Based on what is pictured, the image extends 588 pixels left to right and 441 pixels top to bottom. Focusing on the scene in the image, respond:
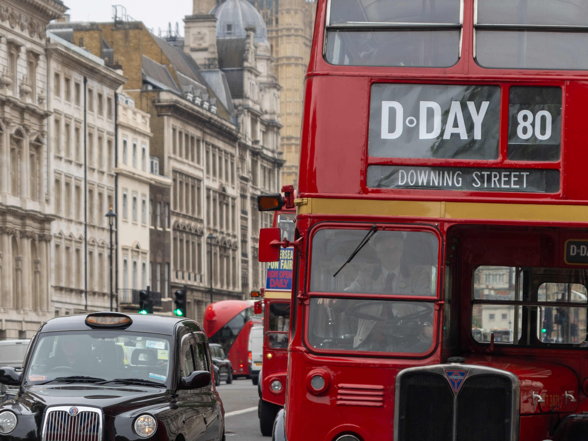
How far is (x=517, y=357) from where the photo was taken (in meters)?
10.8

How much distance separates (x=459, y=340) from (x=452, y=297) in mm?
375

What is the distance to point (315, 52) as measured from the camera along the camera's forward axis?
10.5 m

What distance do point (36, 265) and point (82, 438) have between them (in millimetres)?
64954

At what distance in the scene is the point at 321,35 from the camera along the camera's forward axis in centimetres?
1052

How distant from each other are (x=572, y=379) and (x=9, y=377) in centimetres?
585

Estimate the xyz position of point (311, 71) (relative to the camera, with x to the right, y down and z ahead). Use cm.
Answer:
(11, -96, 1040)

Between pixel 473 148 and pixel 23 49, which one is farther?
pixel 23 49

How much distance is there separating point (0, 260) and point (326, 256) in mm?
64103

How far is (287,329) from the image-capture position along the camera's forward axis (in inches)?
1140

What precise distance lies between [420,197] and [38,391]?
5620 mm

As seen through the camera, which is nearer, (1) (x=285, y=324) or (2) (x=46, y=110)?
(1) (x=285, y=324)

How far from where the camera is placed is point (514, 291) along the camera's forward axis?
1088 cm

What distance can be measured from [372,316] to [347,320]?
0.16 meters

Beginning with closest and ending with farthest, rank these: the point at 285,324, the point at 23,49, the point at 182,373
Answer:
the point at 182,373
the point at 285,324
the point at 23,49

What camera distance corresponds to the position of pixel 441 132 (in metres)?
10.2

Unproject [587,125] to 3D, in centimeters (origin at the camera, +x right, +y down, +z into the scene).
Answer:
(185, -60, 1020)

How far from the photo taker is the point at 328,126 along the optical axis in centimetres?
1030

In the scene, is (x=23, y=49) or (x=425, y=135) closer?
(x=425, y=135)

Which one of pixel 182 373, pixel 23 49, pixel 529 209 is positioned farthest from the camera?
pixel 23 49

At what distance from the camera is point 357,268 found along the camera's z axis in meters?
9.98

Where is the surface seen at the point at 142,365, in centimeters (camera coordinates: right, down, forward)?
(-141, 135, 1500)

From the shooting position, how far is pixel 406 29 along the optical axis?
10.5 meters
